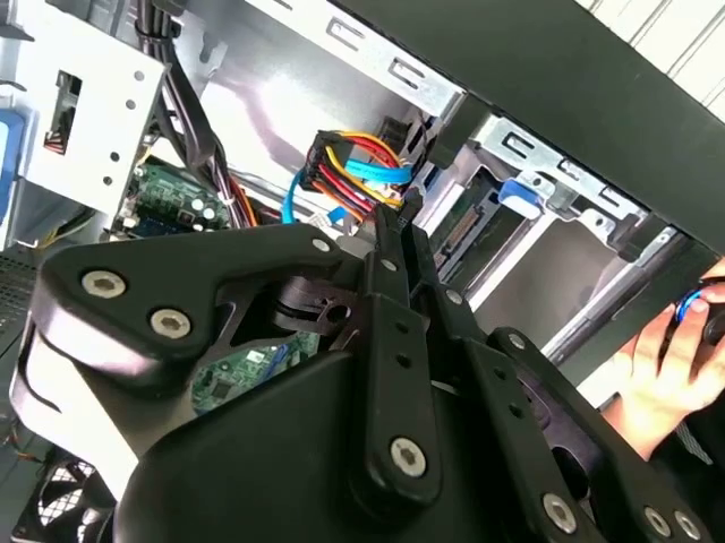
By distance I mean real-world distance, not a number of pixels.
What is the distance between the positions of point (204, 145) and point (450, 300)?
13.7cm

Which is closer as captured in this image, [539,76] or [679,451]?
[539,76]

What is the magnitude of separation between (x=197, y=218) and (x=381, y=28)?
230 millimetres

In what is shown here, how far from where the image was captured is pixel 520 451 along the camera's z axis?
0.245ft

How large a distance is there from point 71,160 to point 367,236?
10.7 cm

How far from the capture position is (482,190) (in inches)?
7.32

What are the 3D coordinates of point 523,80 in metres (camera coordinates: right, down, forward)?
(0.052, -0.060, 0.141)

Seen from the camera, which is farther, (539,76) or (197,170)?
(197,170)

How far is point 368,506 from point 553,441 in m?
0.06

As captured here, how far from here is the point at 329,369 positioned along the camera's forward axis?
0.08 m

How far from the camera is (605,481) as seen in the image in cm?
8.8

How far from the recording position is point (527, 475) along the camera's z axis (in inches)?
2.75

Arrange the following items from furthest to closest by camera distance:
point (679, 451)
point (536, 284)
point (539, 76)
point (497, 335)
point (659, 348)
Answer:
point (679, 451) → point (659, 348) → point (536, 284) → point (539, 76) → point (497, 335)

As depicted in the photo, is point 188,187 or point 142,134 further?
point 188,187

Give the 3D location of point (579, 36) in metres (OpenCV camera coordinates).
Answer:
(0.066, -0.071, 0.135)

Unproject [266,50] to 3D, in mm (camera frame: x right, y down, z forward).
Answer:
(-60, -140, 286)

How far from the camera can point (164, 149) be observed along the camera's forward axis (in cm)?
30.5

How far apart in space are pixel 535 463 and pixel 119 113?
156 mm

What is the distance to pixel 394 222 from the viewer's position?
0.497ft

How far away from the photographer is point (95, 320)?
64mm

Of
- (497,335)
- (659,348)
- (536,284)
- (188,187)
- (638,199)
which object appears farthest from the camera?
(659,348)

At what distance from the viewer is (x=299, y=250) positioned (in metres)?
0.11
